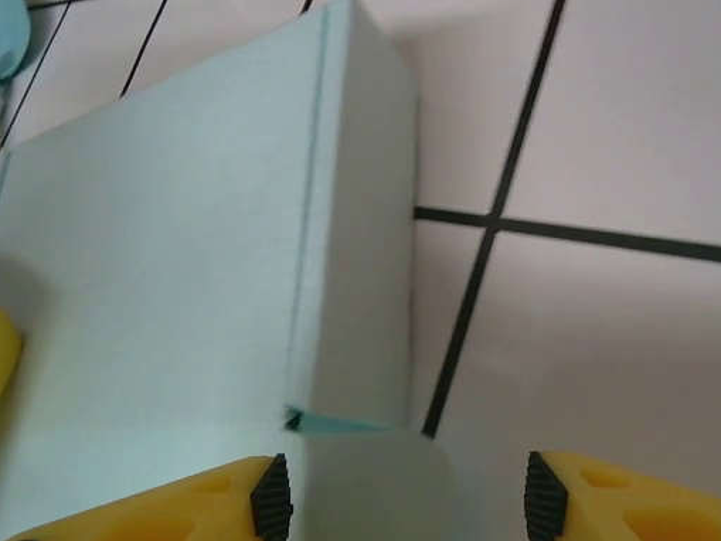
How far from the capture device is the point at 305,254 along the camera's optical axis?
11.9cm

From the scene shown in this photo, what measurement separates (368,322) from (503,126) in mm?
66

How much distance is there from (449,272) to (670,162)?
58 millimetres

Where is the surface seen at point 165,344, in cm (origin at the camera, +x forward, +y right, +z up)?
(13.5, -4.6, -1.8)

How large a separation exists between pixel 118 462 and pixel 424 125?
0.392 ft

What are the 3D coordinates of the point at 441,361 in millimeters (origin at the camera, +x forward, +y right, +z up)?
(138, 20, -23)

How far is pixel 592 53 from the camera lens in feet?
0.47

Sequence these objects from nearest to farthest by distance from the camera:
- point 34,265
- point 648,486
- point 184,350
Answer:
point 648,486
point 184,350
point 34,265

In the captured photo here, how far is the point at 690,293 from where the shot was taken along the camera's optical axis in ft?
0.37

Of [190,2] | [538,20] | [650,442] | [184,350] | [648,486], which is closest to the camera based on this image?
[648,486]

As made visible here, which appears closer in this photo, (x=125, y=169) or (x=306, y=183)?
(x=306, y=183)

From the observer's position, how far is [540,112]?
0.14 metres

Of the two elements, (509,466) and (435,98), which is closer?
(509,466)

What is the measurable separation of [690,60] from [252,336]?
4.70 inches

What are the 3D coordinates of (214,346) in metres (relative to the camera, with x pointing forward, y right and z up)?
(0.126, -0.032, -0.017)

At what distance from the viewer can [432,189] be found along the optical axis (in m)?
0.15

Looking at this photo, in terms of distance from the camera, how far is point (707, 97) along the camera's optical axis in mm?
122

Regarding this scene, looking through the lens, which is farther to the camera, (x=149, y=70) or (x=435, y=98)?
(x=149, y=70)

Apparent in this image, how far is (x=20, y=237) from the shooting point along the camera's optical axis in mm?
188

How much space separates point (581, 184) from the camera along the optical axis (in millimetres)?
132

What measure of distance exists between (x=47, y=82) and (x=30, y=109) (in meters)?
0.02

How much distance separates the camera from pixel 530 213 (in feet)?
0.45

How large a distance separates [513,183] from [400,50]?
0.07 meters
